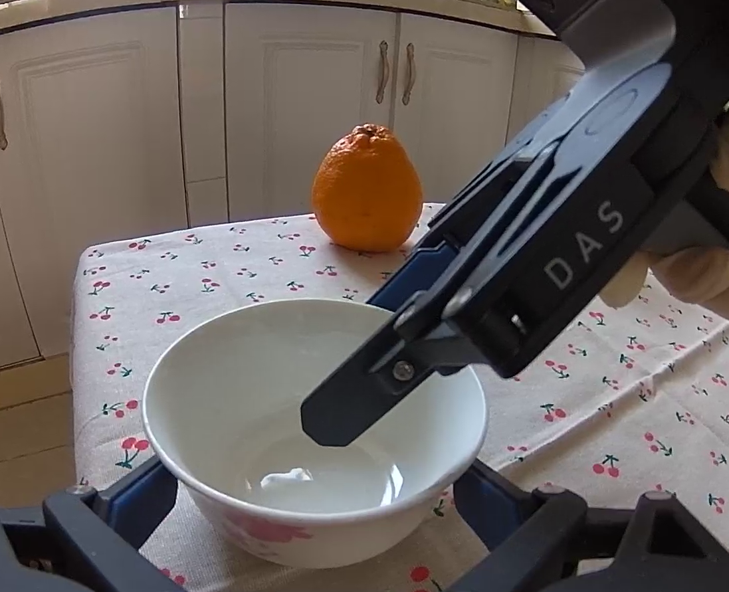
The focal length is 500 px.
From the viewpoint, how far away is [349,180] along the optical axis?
1.108 feet

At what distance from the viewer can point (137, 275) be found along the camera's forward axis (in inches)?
12.37

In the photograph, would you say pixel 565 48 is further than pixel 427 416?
Yes

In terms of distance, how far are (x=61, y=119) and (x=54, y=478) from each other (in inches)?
27.02

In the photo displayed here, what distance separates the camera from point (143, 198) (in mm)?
887

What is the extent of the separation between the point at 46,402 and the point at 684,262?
1.168 meters

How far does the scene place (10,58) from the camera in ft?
2.042

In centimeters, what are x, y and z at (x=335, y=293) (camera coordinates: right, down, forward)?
(-1.9, -0.2, 31.7)

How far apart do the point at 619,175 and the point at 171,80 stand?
0.912 m

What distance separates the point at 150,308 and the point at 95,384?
0.244 ft

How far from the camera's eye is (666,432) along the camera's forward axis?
0.740ft

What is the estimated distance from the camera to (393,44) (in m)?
0.995

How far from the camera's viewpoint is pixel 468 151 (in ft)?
4.039

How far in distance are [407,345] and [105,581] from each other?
7.8 cm

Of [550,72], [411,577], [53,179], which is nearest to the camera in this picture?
[411,577]

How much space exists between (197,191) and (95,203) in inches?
8.12

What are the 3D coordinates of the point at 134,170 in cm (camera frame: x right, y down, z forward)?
(-42.9, -24.8, 84.9)

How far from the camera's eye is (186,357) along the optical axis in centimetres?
16.6

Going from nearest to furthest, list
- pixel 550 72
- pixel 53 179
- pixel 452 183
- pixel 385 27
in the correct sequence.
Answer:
pixel 53 179 < pixel 385 27 < pixel 550 72 < pixel 452 183

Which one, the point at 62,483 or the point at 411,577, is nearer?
the point at 411,577

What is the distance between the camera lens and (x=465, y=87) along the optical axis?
113.1 cm

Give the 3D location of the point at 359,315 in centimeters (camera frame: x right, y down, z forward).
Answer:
(-0.2, 0.8, 19.6)

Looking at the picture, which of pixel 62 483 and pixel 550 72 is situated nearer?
pixel 62 483
